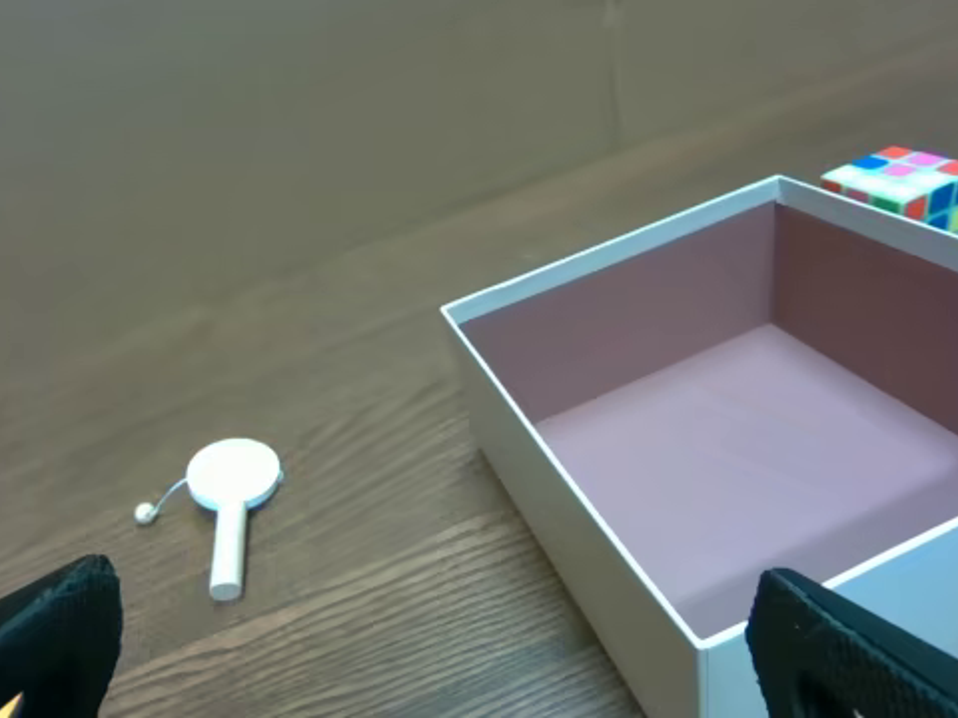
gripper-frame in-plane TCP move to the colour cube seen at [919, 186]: right 26.4 centimetres, then up 0.3 centimetres
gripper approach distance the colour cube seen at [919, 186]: 29.0 centimetres
